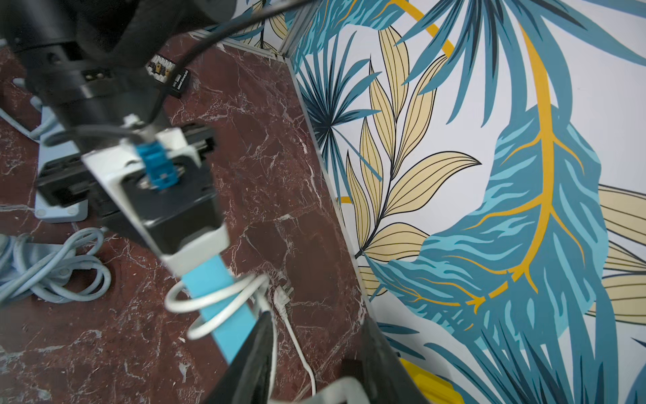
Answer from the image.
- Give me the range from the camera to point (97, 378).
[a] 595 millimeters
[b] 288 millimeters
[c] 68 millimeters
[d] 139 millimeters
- b
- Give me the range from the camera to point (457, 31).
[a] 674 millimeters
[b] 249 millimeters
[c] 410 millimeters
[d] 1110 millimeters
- c
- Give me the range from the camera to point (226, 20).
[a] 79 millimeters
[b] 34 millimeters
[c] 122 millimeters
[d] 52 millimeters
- c
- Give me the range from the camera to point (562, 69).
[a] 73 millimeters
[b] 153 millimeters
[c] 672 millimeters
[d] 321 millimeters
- d
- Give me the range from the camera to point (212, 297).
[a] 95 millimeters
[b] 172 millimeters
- b
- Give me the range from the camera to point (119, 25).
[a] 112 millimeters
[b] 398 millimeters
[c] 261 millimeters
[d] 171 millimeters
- a
